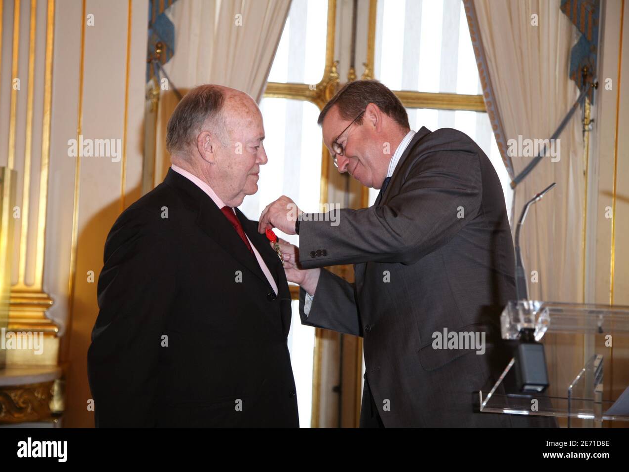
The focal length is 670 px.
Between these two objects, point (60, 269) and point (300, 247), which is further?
point (60, 269)

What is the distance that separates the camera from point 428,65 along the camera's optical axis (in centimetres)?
482

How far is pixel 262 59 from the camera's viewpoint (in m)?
4.45

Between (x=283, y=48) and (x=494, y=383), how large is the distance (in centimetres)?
320

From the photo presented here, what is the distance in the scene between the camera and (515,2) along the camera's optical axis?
15.2 feet

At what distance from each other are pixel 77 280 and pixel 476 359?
9.18ft

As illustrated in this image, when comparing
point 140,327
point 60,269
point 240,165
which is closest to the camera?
point 140,327

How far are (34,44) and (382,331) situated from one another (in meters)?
3.08

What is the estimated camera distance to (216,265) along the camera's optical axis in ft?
7.26

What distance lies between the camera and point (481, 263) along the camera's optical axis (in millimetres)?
2413

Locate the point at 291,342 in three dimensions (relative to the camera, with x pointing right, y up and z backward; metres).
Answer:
(-0.16, -0.73, -4.59)

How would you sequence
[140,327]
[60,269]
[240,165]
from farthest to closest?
1. [60,269]
2. [240,165]
3. [140,327]

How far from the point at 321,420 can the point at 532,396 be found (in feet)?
10.1

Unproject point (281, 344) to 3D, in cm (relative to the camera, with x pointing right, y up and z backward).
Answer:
(-12, -38, -235)

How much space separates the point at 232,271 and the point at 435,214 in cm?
71

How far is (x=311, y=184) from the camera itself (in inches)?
185

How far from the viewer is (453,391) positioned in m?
2.25

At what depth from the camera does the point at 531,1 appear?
15.3ft

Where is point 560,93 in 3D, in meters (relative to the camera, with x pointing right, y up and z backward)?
(1.71, 0.99, -4.63)

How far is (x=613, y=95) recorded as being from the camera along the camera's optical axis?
4555 millimetres

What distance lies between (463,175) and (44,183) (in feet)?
9.29
